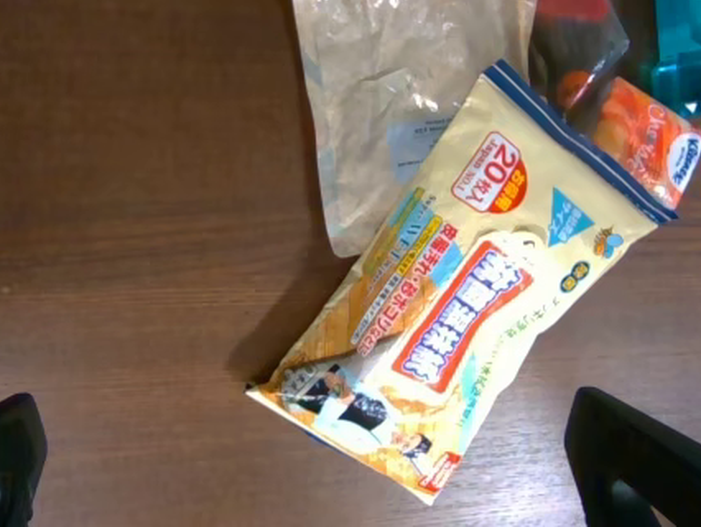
Q1. In the approach direction, what's the distance between the fingertips and the yellow snack bag at (522, 214)? [cm] Number only.
A1. 17.9

Q2. so is the small orange packet left of the tool tip or what
A2. no

Q3. does the gripper's pointing line pass within 5 centimeters of the yellow snack bag at (522, 214)
A3. no

Q4. Right or left: which way to slide the gripper toward the pale pouch at (412, 0)?
A4. right

Q5. If the hand keeps moving straight where it points, how far until the fingertips are level with the pale pouch at (412, 0)? [cm] Number only.
A5. 24.0

Q6. What is the forward (approach-axis) distance from the jaw tips to the small orange packet? [cm] Number only.
A6. 23.3

